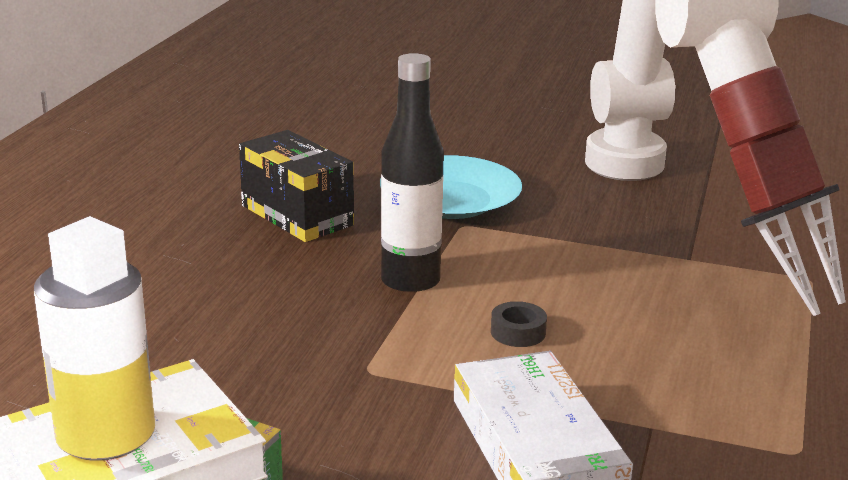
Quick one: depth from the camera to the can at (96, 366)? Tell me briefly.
Somewhere near 0.77m.
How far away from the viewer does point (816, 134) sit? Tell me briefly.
Estimated at 3.73m.
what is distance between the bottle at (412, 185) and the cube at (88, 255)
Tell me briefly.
Somewhere around 0.46m.
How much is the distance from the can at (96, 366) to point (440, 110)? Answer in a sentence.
It's about 0.96m.
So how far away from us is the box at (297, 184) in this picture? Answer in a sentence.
The box at (297, 184) sits about 1.29m away.
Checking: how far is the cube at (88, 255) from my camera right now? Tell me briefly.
About 0.75m from the camera.
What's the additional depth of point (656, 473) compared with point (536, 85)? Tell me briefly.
Something like 0.45m.
